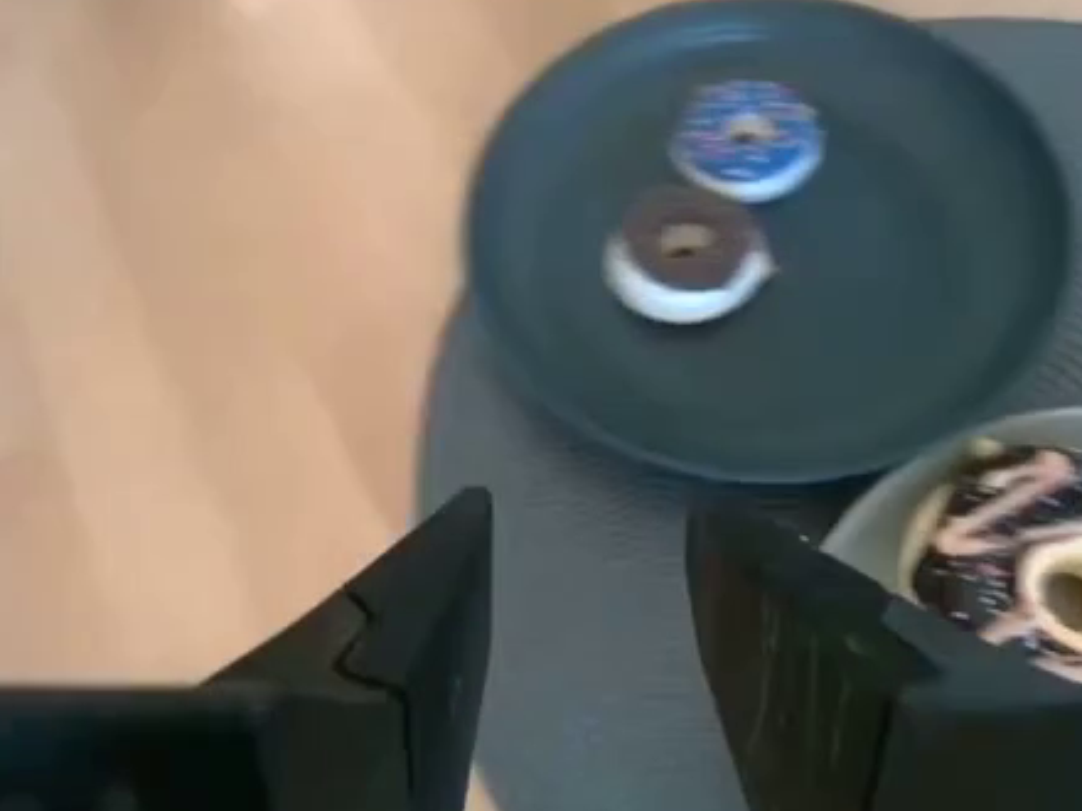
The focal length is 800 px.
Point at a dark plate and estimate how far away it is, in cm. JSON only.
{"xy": [800, 391], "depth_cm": 25.4}
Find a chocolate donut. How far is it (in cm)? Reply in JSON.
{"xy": [1073, 561], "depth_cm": 20.4}
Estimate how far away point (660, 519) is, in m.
0.253
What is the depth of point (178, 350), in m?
0.310
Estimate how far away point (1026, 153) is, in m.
0.262
